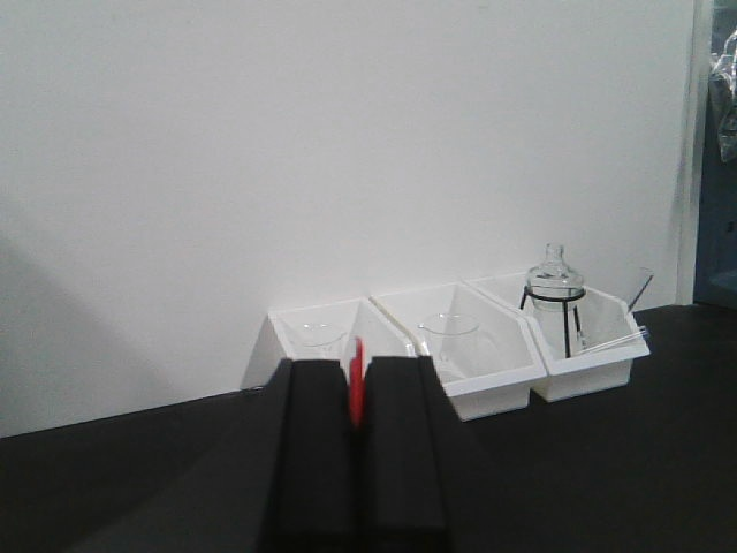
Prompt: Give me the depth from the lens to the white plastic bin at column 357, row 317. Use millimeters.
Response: 850 millimetres.

